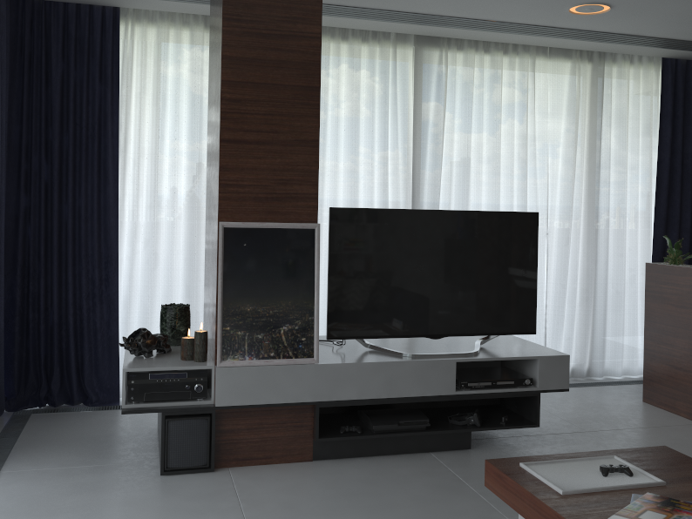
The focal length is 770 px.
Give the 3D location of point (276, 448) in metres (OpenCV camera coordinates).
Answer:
(-0.34, 0.94, 3.92)

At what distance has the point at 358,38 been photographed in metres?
5.40

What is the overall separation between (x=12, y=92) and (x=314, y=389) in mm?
2705

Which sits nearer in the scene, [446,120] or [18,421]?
[18,421]

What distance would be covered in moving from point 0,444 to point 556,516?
9.99 feet

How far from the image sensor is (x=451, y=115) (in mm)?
5602

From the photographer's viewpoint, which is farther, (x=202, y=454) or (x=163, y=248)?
(x=163, y=248)

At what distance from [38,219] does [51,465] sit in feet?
5.55

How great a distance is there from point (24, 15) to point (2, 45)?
43cm

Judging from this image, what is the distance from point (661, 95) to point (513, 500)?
4.34 m

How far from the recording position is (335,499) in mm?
3456

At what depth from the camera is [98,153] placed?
4.96 meters

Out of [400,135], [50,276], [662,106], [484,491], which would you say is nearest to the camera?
[484,491]

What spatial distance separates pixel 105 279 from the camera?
505 centimetres

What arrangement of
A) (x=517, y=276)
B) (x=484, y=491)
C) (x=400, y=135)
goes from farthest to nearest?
(x=400, y=135), (x=517, y=276), (x=484, y=491)

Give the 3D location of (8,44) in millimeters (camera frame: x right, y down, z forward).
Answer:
(-2029, -1293, 4641)

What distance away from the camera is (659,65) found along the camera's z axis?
5973mm

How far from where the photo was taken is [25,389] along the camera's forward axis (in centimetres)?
498

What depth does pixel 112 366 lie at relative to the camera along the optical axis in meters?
5.08

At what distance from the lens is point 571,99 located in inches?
229

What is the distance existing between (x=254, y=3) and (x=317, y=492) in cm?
234

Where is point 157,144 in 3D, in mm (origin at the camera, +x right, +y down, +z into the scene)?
(-1243, -758, 5093)

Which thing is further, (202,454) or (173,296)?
(173,296)
